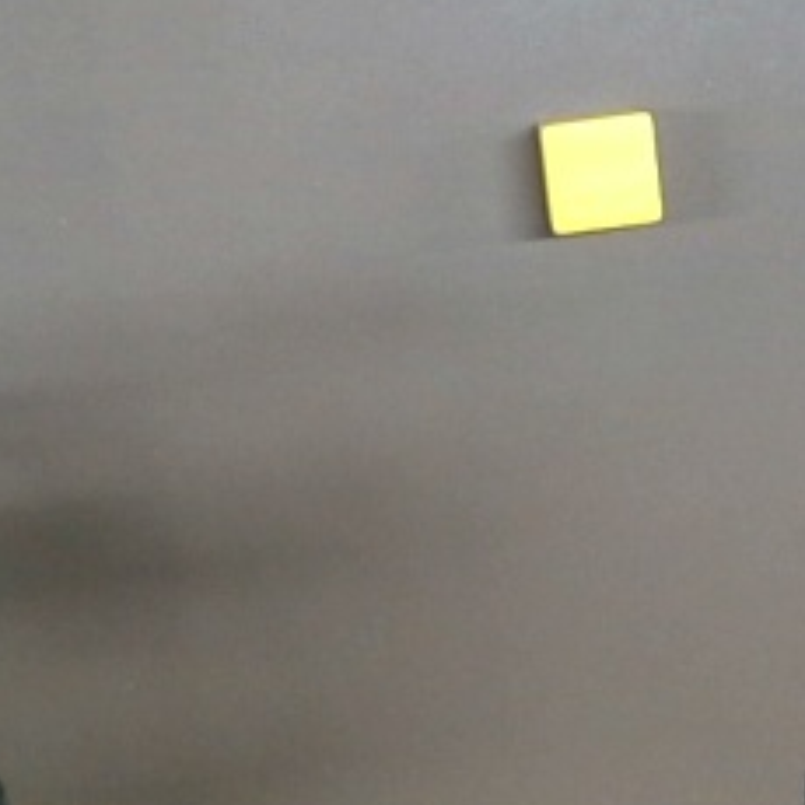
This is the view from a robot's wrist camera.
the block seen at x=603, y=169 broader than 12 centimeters No
